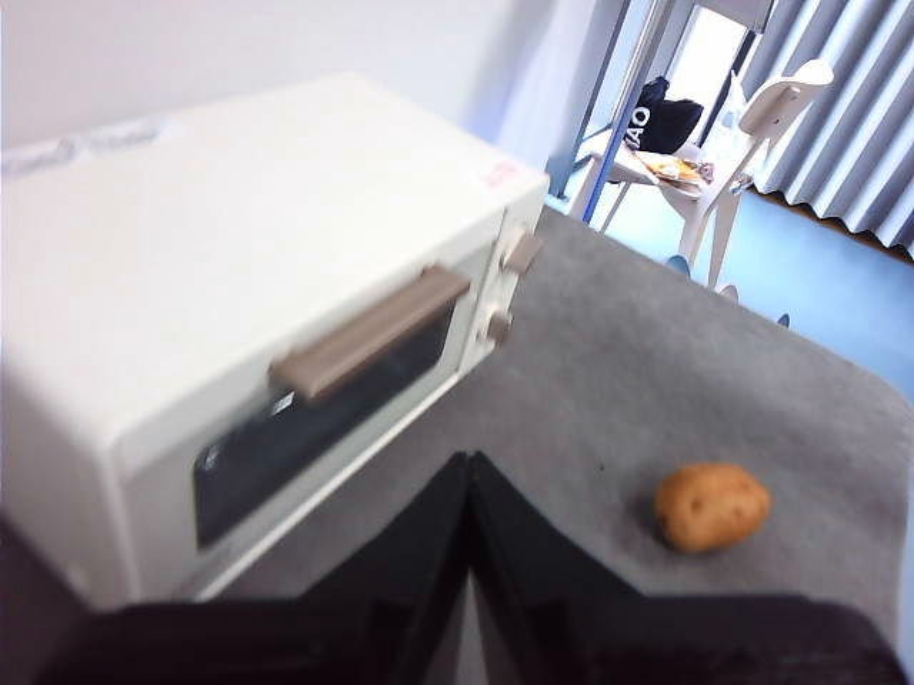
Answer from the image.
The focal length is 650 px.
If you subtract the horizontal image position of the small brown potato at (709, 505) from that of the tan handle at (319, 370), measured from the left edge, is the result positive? no
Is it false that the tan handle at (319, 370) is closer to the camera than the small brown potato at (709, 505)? no
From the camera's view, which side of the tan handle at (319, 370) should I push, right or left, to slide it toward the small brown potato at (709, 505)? left
